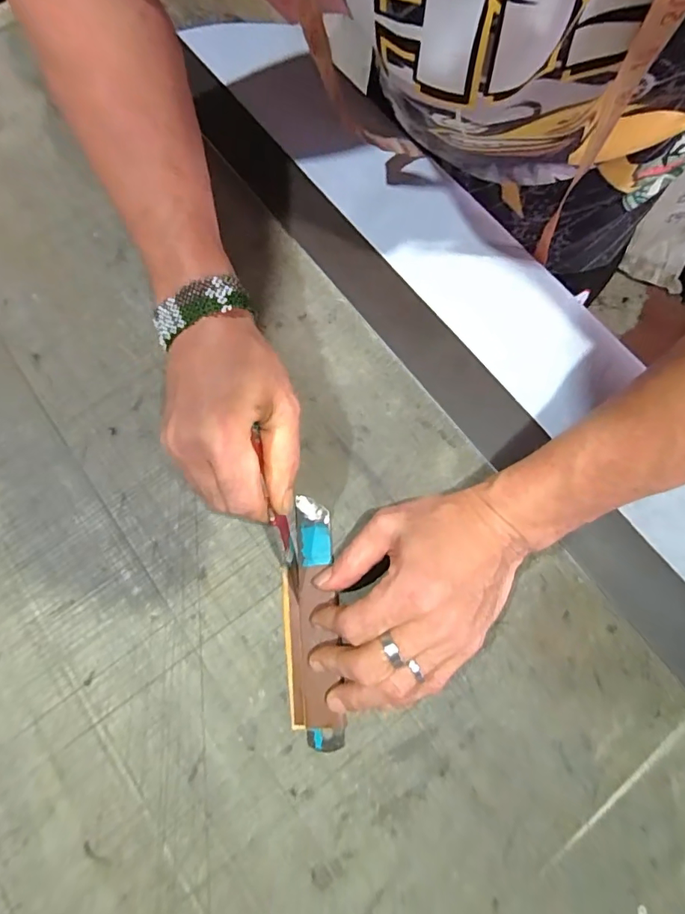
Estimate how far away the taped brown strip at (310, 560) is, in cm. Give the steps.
Endpoints: (314, 501), (326, 752)
Actual size: about 16.9 cm
Size in pixels = sqrt((326 - 314)^2 + (752 - 501)^2) = 251 px
Focal length: about 470 px
Depth = focal length * actual size / size in pixels = 470 * 16.9 / 251 = 31.6 cm
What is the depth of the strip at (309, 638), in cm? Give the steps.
Endpoints: (304, 568), (317, 728)
Actual size: about 10.7 cm
Size in pixels = sqrt((317 - 304)^2 + (728 - 568)^2) = 161 px
Depth = focal length * actual size / size in pixels = 470 * 10.7 / 161 = 31.2 cm
